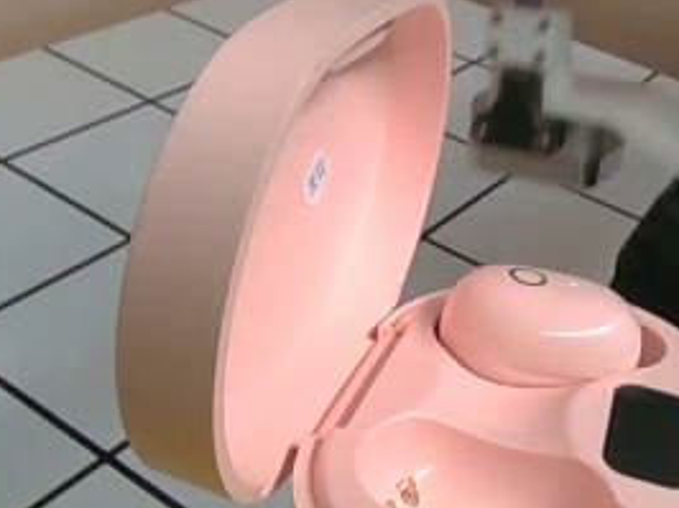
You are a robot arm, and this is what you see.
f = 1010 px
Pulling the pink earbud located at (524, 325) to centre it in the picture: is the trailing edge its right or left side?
Right.

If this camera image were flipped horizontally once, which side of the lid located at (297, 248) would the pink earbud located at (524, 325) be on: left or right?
Left.

